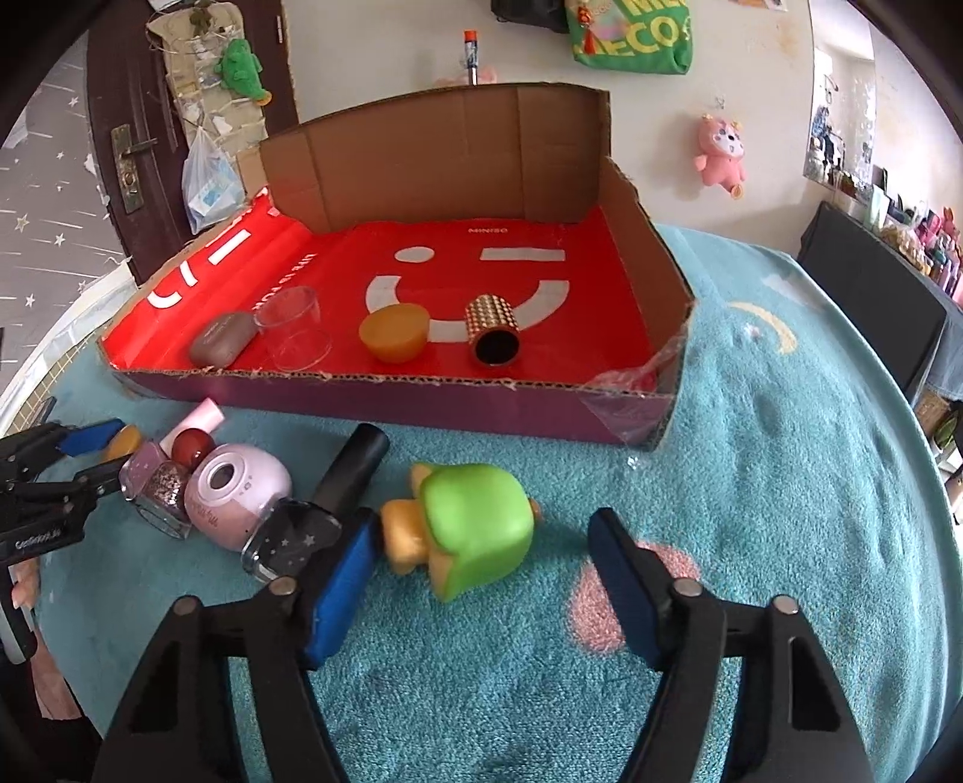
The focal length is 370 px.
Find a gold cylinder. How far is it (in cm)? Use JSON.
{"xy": [493, 330], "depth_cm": 16.3}
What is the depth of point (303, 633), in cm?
6.1
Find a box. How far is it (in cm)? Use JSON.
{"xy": [499, 183], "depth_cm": 28.8}
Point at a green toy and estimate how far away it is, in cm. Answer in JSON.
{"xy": [469, 517], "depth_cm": 10.0}
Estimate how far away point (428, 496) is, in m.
0.100
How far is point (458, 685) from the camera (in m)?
0.091
